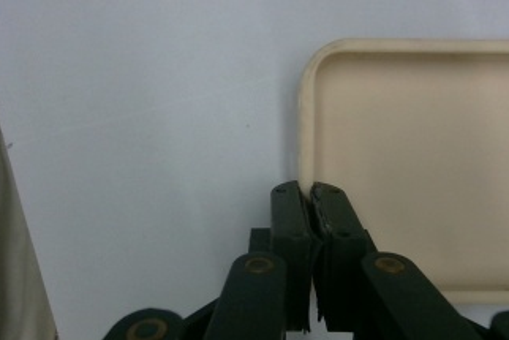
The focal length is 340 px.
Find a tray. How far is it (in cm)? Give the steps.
Pixel: (457, 128)
Edge pixels: (455, 41), (455, 301)
Span in pixels = 301 − 41 = 260 px
Real span ≈ 7.8 cm
Distance = focal length × real span ÷ span in pixels = 340 × 7.8 ÷ 260 = 10.2 cm
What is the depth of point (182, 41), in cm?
11.4
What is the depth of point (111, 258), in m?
0.114
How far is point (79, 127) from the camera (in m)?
0.114
